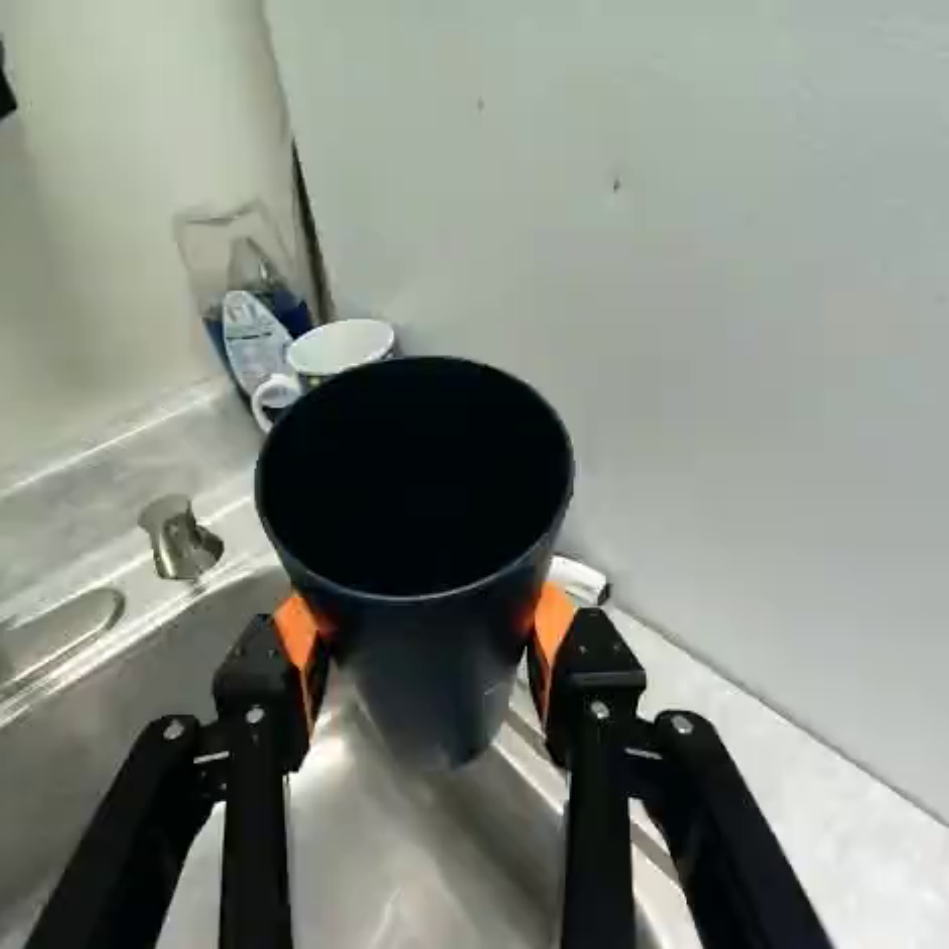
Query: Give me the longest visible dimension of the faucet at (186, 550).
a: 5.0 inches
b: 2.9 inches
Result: b
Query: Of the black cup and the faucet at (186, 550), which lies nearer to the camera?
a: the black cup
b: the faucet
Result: a
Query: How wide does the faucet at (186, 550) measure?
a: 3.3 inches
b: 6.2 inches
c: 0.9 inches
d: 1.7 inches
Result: d
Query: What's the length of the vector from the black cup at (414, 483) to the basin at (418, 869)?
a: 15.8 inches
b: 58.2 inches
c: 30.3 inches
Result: a
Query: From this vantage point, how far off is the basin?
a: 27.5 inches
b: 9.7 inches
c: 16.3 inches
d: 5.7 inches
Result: c
